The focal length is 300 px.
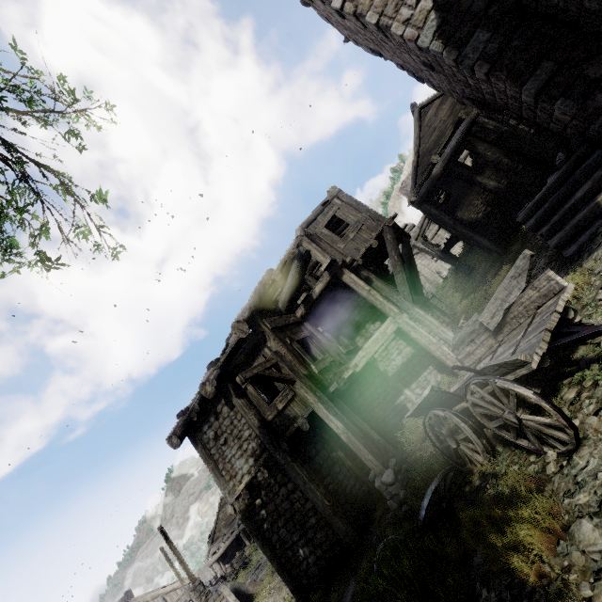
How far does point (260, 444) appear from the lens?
916 centimetres

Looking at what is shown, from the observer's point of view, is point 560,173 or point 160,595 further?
point 160,595

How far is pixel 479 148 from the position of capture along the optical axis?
1684 cm

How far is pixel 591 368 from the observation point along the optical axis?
12.8 ft

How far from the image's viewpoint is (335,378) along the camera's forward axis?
916 cm

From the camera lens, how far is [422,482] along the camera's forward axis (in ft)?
18.8

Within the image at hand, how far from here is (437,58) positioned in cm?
820

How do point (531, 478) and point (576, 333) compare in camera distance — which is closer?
point (531, 478)

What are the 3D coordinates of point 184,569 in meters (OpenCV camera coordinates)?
(-6.52, 15.08, 16.91)

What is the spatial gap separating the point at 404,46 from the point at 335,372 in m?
9.94

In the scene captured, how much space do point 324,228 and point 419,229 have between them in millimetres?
17711

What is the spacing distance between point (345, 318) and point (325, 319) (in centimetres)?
84

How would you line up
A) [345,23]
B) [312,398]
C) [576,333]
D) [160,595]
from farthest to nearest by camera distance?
[160,595] > [345,23] > [312,398] > [576,333]

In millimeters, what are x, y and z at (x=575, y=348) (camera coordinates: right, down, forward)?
(4181, 724, 4590)

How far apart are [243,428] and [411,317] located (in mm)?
7244

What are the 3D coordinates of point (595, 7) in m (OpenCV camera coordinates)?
(5.13, -5.10, 5.24)

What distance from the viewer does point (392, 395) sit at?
12.0 metres

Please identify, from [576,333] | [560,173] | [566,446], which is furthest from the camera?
[560,173]

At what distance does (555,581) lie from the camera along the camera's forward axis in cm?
259

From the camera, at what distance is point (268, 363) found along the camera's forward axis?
711 cm

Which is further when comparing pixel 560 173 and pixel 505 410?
pixel 560 173

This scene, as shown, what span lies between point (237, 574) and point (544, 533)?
108ft

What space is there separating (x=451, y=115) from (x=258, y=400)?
18.8 meters
